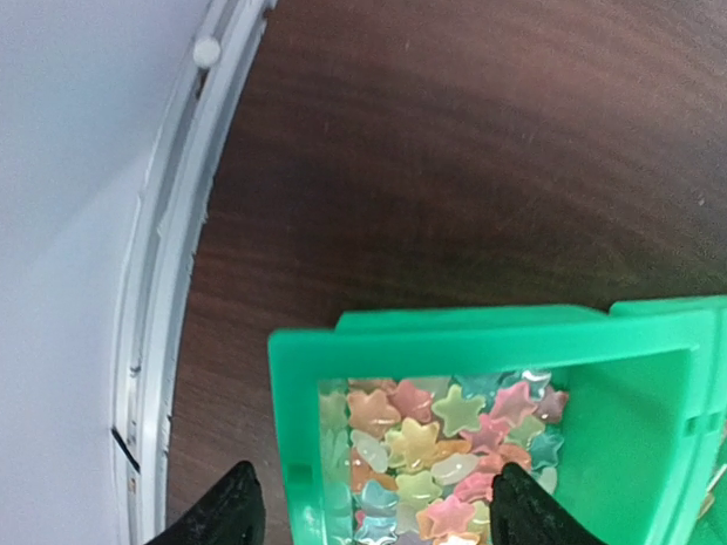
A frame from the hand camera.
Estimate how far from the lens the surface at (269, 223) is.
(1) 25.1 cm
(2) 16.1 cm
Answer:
(2)
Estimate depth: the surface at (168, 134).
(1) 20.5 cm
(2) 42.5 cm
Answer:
(1)
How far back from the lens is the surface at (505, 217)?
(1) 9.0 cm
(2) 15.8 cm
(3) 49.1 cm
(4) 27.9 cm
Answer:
(2)
